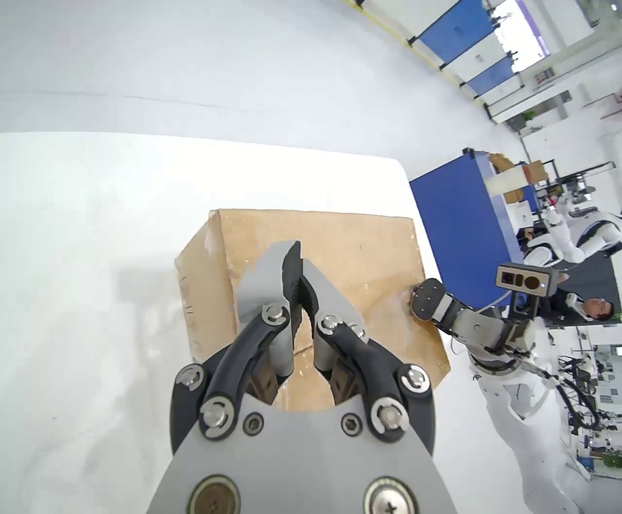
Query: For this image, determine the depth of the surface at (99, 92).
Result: 0.834m
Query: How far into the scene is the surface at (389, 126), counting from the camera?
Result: 2.333m
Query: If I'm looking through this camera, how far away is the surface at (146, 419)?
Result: 0.234m
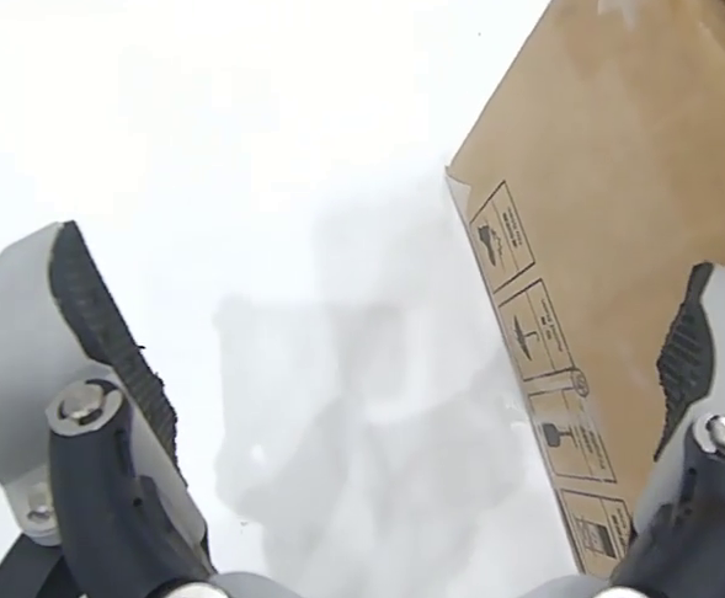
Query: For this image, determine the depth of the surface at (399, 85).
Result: 0.275m
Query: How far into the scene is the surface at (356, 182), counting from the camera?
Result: 0.260m
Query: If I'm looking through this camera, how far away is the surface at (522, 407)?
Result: 0.246m
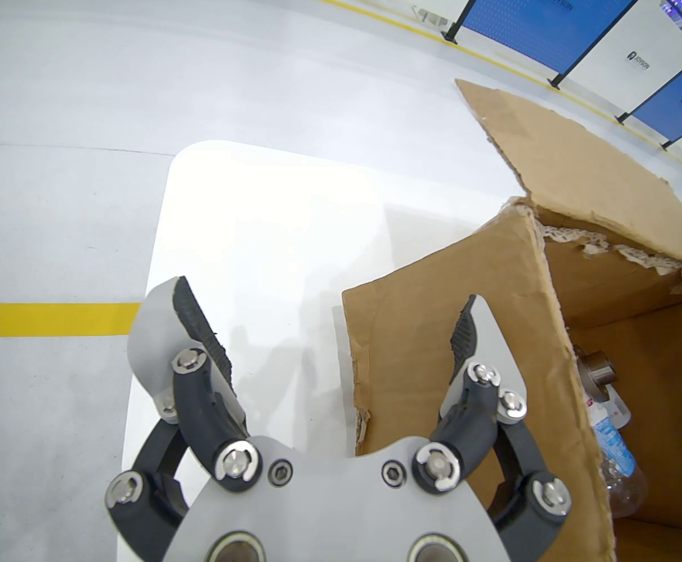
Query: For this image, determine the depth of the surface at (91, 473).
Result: 0.587m
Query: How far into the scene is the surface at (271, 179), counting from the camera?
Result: 0.278m
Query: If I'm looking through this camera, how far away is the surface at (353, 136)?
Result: 1.373m
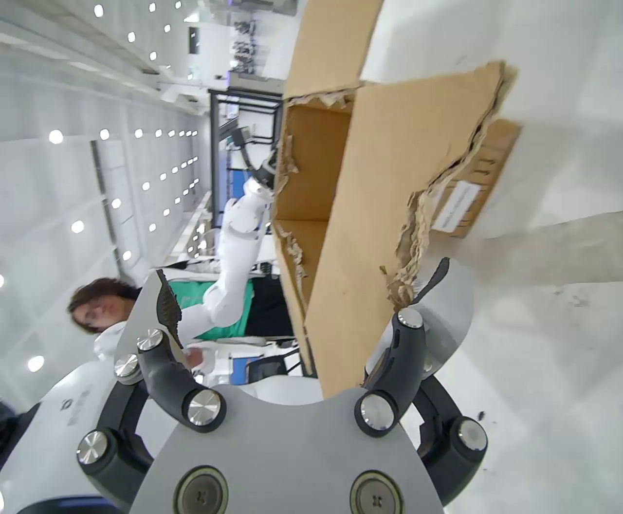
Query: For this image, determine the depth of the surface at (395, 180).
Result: 0.128m
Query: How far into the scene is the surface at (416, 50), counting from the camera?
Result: 0.308m
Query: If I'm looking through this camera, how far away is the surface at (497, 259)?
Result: 0.212m
